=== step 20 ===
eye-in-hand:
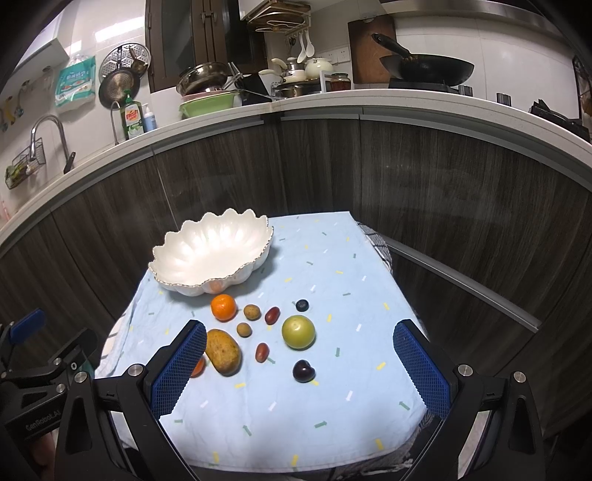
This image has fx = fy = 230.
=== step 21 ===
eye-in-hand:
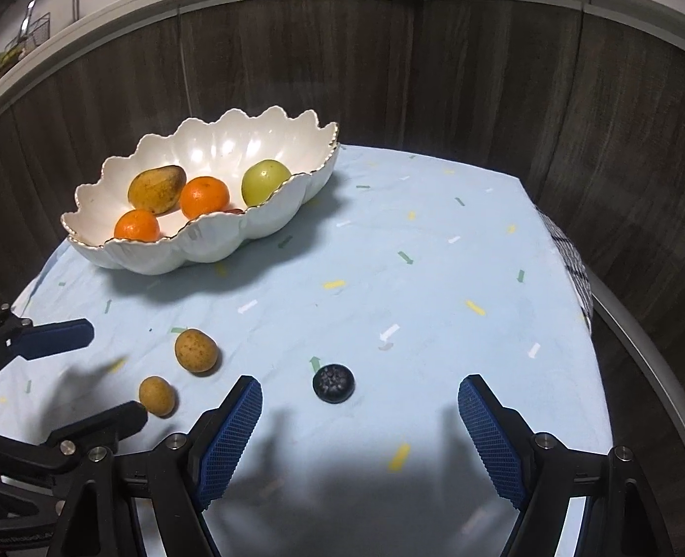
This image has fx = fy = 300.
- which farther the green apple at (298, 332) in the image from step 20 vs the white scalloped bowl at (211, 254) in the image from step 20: The white scalloped bowl
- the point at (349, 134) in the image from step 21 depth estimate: 0.599 m
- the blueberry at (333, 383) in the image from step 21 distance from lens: 0.147 m
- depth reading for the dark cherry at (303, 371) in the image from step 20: 0.261 m
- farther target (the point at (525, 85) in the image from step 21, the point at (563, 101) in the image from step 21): The point at (525, 85) in the image from step 21
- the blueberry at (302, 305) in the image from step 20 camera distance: 0.366 m
